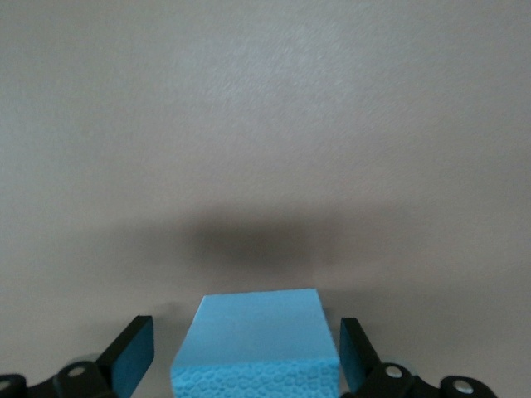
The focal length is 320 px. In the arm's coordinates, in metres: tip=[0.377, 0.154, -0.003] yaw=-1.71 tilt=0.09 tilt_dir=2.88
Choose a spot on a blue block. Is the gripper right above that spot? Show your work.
Blue block: at (258, 345)
Spot straight below the gripper: (247, 324)
Error right in the image ≈ 0.007 m
Error up in the image ≈ 0.014 m, ignoring height (the point only appears below the landing spot because of the viewpoint)
Image right, in the arm's axes = (cos(yaw), sin(yaw)) = (cos(-1.71), sin(-1.71)) = (-0.139, -0.990)
Image up, in the arm's axes = (-sin(yaw), cos(yaw)) = (0.990, -0.139)
Move = error right · image right + error up · image up = 0.007 · (-0.139, -0.990) + 0.014 · (0.990, -0.139) = (0.013, -0.009) m
Target = tip + move = (0.377, 0.154) + (0.013, -0.009) = (0.390, 0.145) m
Length of the move = √(0.013² + (-0.009)²) = 0.016 m
Lined up (within 0.02 m)? 0.016 < 0.02, so yes
